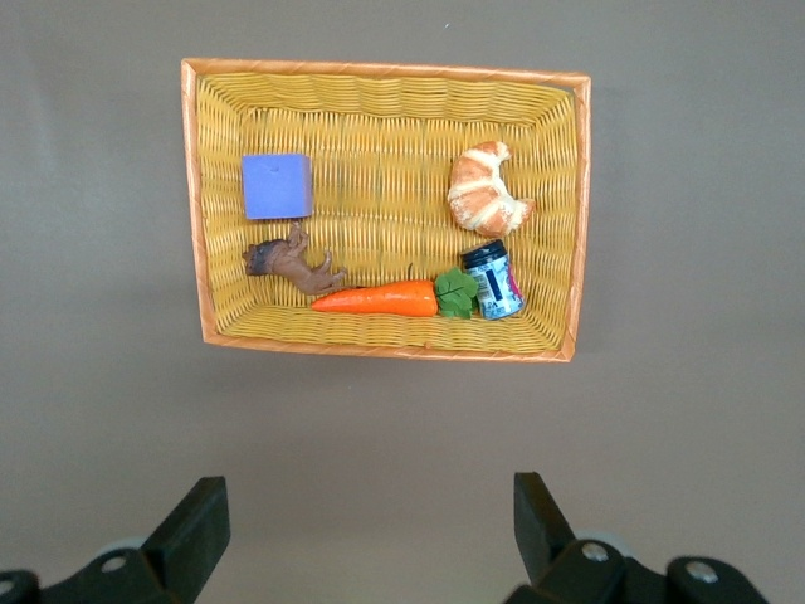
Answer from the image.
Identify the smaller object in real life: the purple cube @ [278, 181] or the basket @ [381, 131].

the purple cube

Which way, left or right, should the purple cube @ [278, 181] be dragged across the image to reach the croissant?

right

